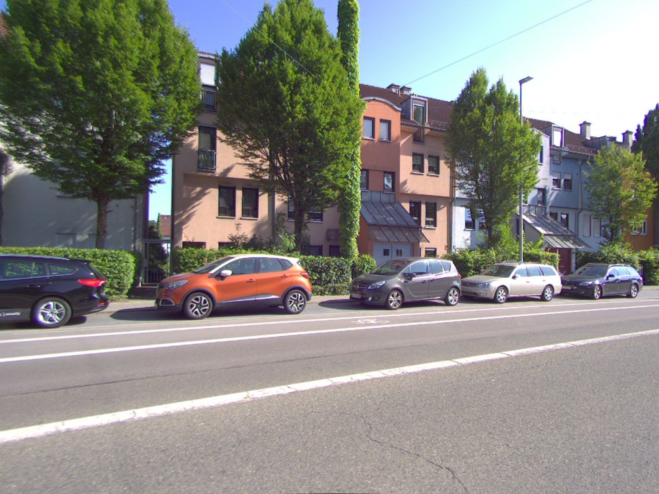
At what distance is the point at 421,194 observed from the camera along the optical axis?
24354 mm

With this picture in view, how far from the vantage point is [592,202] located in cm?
2589

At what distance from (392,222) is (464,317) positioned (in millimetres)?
10661

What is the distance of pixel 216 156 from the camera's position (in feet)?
64.1

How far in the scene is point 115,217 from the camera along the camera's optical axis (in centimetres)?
1789

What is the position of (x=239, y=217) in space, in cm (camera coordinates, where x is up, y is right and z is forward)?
(139, -448, 2021)

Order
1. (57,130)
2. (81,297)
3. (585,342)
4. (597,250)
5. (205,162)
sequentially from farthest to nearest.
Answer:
(597,250) → (205,162) → (57,130) → (81,297) → (585,342)

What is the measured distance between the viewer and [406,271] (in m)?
12.9

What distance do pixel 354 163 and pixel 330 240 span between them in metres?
6.38

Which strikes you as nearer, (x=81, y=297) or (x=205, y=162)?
(x=81, y=297)

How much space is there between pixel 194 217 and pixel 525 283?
14.8 m

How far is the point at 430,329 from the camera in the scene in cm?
808

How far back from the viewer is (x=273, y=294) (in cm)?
1089

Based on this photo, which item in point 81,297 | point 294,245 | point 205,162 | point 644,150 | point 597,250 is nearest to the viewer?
point 81,297

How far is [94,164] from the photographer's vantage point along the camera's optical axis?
39.2 feet

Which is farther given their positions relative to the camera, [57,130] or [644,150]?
[644,150]

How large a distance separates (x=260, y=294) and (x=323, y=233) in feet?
37.7

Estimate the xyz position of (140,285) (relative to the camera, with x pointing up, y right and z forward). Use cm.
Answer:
(-159, -817, 1768)

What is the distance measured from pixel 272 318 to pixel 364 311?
2781 mm

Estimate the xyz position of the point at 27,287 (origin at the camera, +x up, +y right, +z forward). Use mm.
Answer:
(-776, -6028, 8189)

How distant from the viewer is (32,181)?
1679 centimetres

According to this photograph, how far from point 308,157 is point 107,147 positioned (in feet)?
21.4
